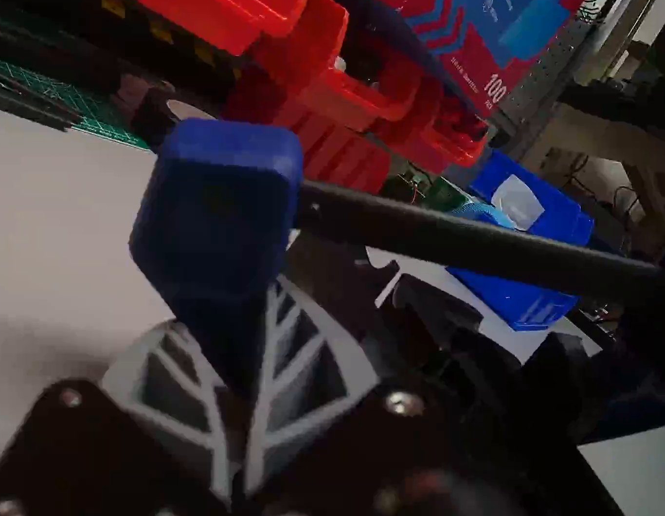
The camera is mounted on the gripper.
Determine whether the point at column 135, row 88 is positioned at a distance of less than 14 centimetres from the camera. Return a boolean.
False
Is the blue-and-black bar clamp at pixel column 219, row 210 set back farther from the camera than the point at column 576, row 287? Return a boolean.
False
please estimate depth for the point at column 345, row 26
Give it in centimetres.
29.8 centimetres
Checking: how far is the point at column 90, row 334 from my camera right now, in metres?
0.133 metres
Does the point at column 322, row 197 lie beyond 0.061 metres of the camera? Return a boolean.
True
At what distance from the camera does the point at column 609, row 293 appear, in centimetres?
12.1 centimetres
